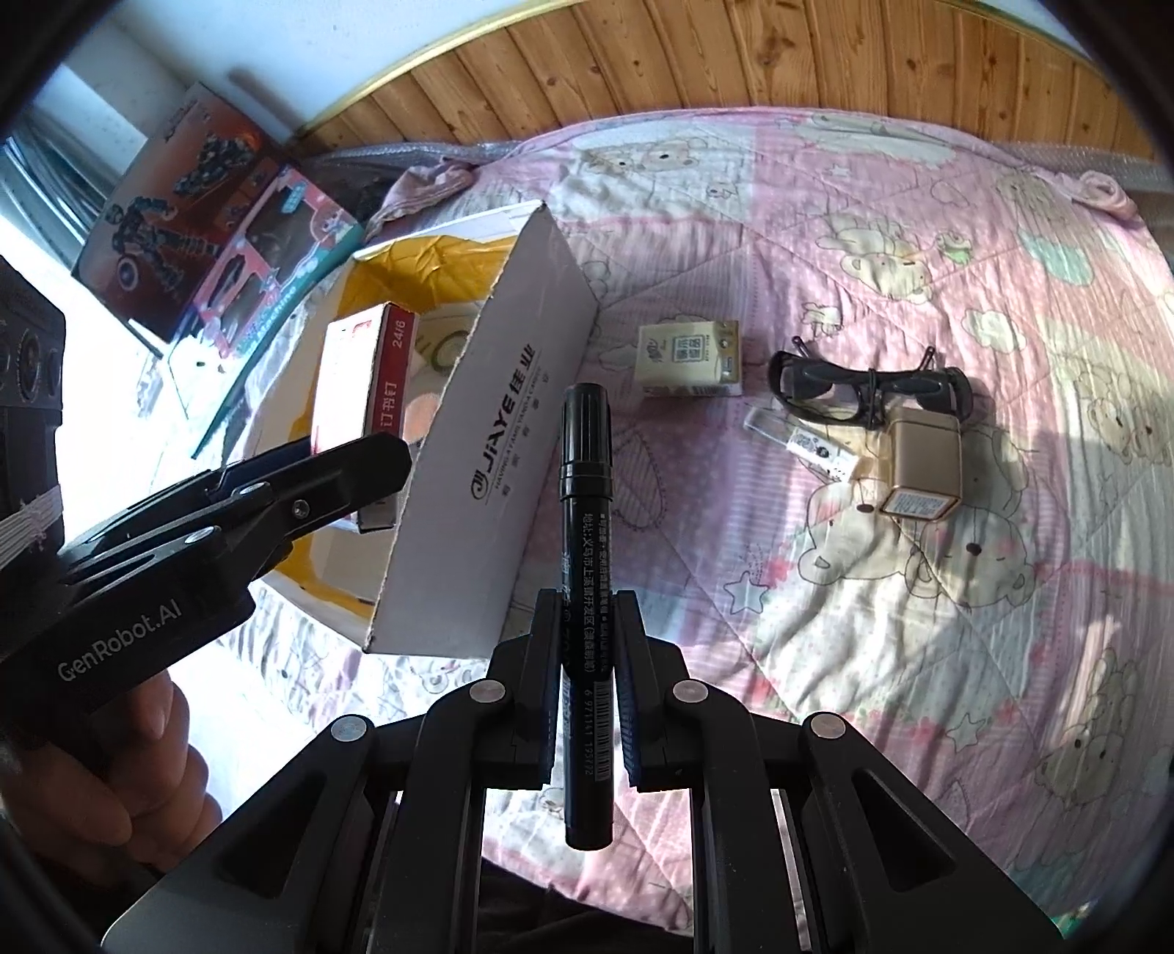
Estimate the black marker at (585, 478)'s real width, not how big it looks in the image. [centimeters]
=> approximately 1.1 centimeters
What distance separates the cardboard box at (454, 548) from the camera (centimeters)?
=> approximately 24.6 centimeters
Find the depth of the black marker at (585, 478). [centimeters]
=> approximately 11.7 centimeters
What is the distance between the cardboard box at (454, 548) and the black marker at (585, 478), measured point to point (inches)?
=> approximately 6.0 inches
